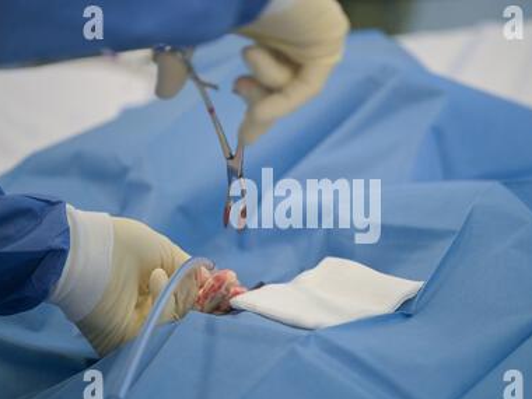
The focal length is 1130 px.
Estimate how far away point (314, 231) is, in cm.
103.9
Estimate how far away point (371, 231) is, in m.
1.009
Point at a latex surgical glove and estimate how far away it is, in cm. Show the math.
Position in the image: (118, 277)
Edge pixels: (69, 206), (143, 322)
Span in pixels = √((143 − 69)² + (322 − 206)²) = 138 px
Physical span ≈ 10.9 cm
Depth = focal length × physical span / span in pixels = 1130 × 10.9 / 138 = 89.3 cm
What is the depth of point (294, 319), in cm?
86.7
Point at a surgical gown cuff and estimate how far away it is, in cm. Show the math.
Position in the image: (84, 263)
Edge pixels: (73, 321), (94, 213)
Span in pixels = √((94 − 73)² + (321 − 213)²) = 110 px
Physical span ≈ 8.5 cm
Depth = focal length × physical span / span in pixels = 1130 × 8.5 / 110 = 87.3 cm
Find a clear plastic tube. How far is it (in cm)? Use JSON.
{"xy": [146, 335], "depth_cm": 82.4}
